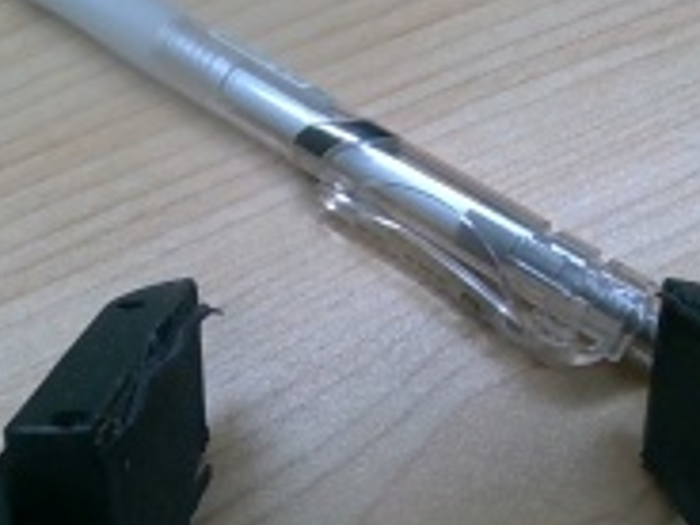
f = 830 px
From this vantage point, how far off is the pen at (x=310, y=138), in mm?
128 mm
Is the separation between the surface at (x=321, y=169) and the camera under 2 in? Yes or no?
no
